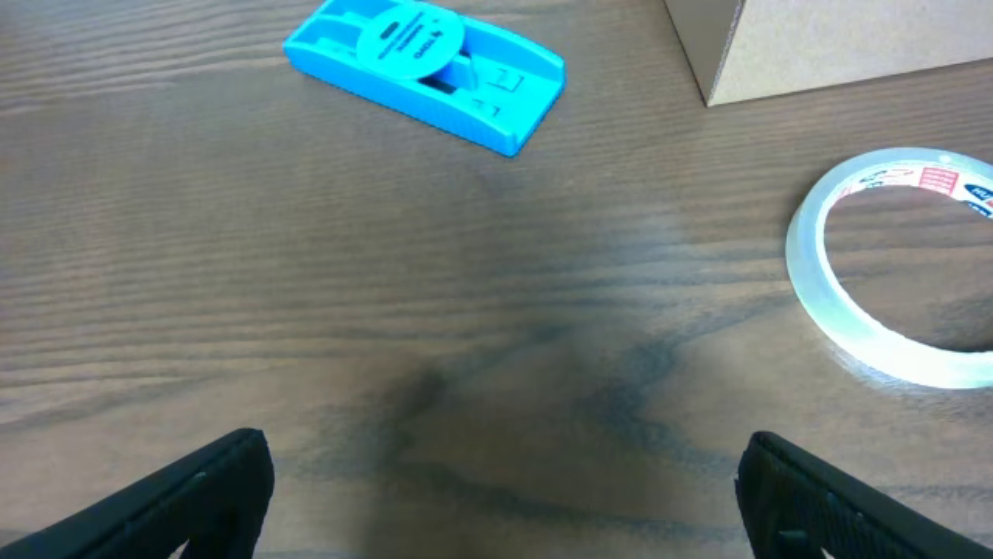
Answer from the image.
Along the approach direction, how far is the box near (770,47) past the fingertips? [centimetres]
16.4
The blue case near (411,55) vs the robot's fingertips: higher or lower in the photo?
higher
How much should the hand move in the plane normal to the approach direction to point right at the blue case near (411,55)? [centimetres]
left by 4.1, up by 6.3
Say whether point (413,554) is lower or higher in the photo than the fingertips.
lower
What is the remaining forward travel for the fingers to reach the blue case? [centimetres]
18.8
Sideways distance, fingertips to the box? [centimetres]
right by 11.5
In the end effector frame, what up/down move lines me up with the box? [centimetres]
up by 6.7
